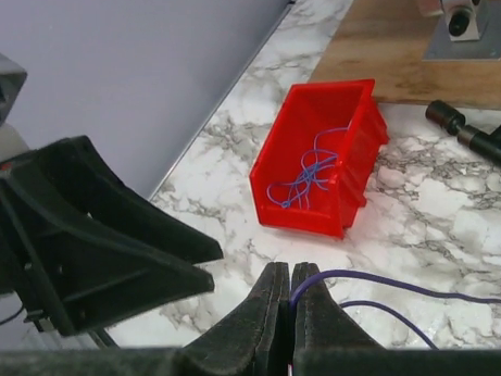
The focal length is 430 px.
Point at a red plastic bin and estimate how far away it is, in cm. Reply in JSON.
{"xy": [341, 192], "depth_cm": 45.1}
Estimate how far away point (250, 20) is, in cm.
81.1
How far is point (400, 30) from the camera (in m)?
0.598
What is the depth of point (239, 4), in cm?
78.4
